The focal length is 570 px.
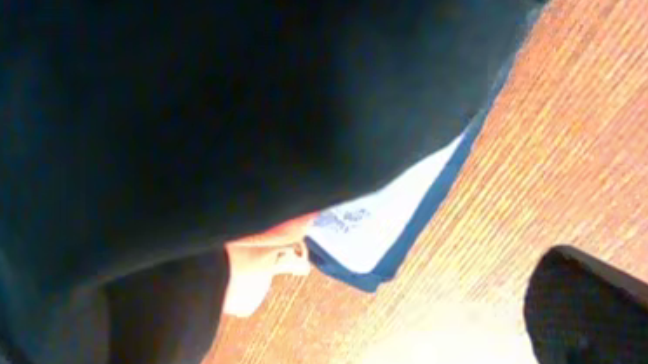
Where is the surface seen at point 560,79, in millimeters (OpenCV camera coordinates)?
(86, -38, 217)

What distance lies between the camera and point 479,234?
261mm

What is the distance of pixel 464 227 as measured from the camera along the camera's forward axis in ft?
0.86

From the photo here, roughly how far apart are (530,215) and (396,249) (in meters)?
0.06

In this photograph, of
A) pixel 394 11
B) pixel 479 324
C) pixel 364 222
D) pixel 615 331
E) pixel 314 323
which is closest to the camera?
pixel 615 331

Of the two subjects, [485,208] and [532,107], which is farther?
[485,208]

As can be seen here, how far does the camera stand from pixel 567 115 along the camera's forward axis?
0.730 ft

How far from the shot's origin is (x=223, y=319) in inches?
14.47

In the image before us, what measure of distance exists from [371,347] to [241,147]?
24.1cm

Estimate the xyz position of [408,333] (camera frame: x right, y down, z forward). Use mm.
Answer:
(42, 78, 306)

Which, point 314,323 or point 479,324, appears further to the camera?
point 314,323

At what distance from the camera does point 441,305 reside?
28.8cm

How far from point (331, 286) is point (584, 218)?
13.2 centimetres

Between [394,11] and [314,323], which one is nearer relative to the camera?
[394,11]

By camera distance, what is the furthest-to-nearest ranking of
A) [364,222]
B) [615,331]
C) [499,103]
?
[499,103] → [364,222] → [615,331]

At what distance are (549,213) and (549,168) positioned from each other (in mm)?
20

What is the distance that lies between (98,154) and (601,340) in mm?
86

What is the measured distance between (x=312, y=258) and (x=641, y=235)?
0.13 m

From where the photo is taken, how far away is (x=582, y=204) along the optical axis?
0.24 m

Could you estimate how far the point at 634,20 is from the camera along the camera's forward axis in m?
0.20

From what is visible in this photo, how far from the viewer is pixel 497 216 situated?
25.4cm

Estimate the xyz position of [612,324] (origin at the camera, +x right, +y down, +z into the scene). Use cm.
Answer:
(3.9, 1.9, 8.4)

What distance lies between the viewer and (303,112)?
10.5 cm
